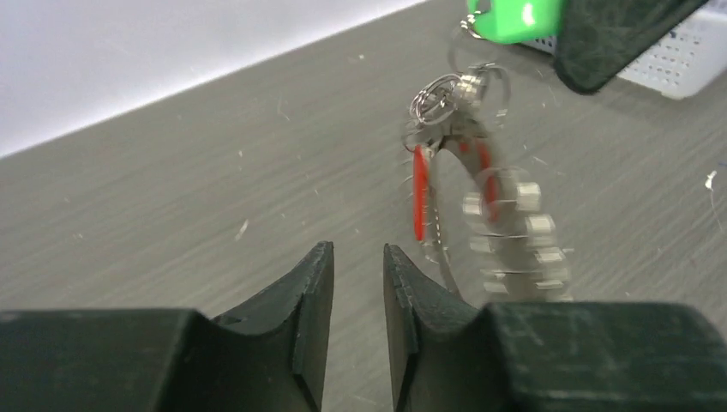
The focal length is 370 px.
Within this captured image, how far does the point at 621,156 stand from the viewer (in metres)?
0.376

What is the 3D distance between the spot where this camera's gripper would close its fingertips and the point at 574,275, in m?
0.226

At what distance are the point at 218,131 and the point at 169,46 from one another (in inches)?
7.38

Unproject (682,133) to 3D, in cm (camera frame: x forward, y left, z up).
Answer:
(38.9, -34.0, 8.0)

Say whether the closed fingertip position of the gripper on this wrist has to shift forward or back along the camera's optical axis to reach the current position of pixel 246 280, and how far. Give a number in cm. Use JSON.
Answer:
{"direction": "forward", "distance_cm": 17.4}

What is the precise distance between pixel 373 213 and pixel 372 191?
0.095 feet

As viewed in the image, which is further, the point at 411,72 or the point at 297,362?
the point at 411,72

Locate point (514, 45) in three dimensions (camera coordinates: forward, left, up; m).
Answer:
(0.553, -0.228, 0.246)

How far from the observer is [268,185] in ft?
1.320

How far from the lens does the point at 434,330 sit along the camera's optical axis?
2.46 inches

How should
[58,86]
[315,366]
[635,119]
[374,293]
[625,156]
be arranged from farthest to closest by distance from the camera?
[58,86] > [635,119] > [625,156] > [374,293] > [315,366]

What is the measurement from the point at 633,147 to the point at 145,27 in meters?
0.639

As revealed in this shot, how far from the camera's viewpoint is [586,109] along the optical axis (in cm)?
43.4

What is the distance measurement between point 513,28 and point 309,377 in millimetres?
105

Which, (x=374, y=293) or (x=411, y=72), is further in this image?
(x=411, y=72)

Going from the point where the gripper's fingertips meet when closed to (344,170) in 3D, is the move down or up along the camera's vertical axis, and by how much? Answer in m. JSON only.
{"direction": "up", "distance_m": 0.059}

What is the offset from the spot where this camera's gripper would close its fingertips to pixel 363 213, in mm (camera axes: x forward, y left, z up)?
(212, -2, 13)

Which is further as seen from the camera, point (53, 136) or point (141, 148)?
point (53, 136)

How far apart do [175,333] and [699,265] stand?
382 millimetres

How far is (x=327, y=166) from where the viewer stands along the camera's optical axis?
0.414 m

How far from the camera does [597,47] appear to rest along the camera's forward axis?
0.090 meters

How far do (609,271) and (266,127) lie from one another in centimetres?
40.0

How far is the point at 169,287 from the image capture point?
12.85 inches

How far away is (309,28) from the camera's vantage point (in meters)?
0.645

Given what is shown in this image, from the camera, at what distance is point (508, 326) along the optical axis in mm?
35

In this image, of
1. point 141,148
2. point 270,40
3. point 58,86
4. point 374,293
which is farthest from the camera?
point 270,40

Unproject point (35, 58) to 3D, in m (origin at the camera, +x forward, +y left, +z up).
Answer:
(0.478, 0.427, 0.195)
